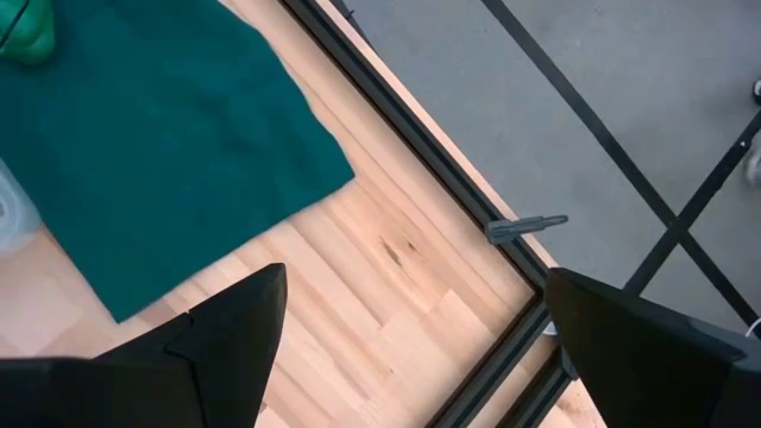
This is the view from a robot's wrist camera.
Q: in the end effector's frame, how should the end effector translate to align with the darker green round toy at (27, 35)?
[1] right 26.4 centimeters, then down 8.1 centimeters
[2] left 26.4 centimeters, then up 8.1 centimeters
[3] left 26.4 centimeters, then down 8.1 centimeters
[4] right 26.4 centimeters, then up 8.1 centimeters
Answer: [2] left 26.4 centimeters, then up 8.1 centimeters
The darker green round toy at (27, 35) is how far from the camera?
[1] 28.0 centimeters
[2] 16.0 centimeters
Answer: [1] 28.0 centimeters
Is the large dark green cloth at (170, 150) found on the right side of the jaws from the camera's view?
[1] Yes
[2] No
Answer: [2] No
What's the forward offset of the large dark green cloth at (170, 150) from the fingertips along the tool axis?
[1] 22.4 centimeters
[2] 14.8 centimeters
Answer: [1] 22.4 centimeters
